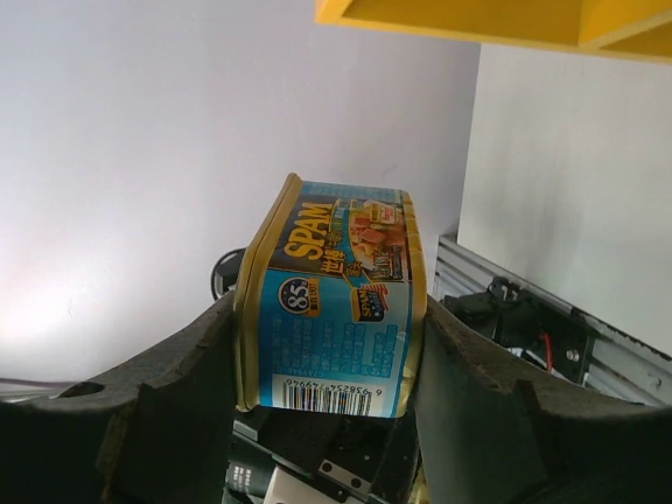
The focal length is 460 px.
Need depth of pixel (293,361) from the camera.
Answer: 12.7 cm
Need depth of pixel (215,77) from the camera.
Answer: 72.5 cm
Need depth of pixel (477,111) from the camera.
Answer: 74.8 cm
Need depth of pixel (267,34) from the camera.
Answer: 72.4 cm
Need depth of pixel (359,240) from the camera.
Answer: 14.4 cm
